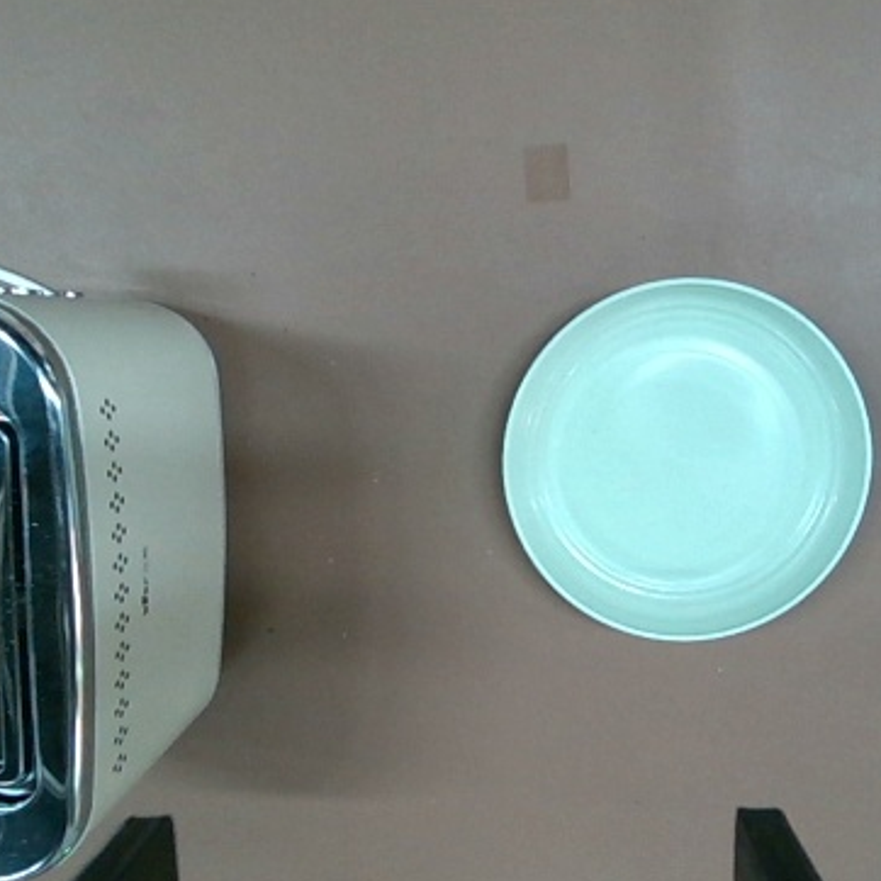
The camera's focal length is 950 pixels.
Swinging the camera to the left, is the pale mint-green plate @ (689, 431) lost from view later or earlier than the middle of the current shot?
Answer: Earlier
Would panning the wrist camera slightly right bring the toaster nearer the image centre?
Answer: No
